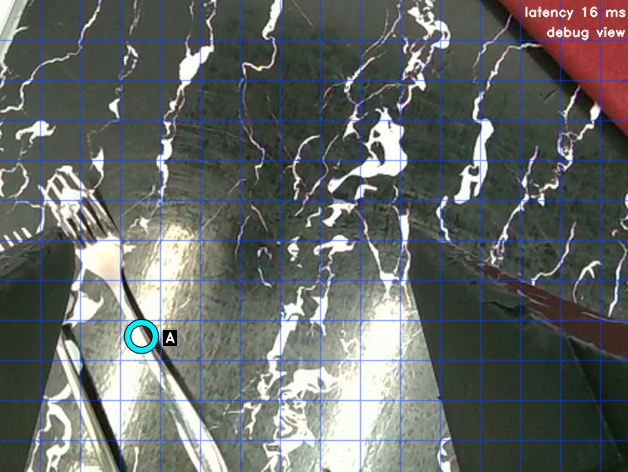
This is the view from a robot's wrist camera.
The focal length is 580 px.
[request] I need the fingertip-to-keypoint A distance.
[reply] 8.0 inches
